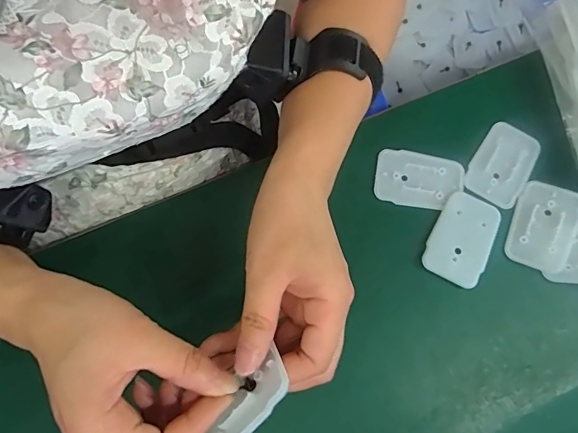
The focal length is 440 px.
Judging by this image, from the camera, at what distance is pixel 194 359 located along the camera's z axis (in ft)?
0.763

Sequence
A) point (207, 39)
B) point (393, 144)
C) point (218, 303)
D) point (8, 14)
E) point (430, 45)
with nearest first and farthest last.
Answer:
point (8, 14) < point (207, 39) < point (218, 303) < point (393, 144) < point (430, 45)

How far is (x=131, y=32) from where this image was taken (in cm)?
21.2

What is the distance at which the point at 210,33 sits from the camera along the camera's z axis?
0.213 meters

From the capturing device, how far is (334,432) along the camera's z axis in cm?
31.3

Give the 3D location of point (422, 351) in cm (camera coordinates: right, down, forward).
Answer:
(9.6, 9.7, 31.8)

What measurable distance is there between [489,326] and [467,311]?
0.061 ft

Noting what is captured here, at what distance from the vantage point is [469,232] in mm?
335

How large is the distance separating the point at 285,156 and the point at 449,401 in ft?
0.676

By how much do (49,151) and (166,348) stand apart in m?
0.117

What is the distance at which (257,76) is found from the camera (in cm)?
28.1

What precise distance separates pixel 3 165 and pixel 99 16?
0.093 metres

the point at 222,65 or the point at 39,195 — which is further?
the point at 39,195

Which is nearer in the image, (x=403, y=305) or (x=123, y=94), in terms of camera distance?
(x=123, y=94)

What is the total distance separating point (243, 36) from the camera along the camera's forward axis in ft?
0.735

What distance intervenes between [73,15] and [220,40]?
0.065 metres

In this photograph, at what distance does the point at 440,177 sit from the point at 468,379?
0.496ft

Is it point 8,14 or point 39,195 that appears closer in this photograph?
point 8,14

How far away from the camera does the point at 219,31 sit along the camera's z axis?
215 mm

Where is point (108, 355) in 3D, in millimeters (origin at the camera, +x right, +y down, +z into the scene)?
(-88, 68, 218)

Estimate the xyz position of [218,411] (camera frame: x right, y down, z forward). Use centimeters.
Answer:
(-3.6, 9.9, 22.8)

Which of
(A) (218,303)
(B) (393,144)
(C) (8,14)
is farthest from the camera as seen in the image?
(B) (393,144)

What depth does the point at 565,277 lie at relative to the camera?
1.067ft
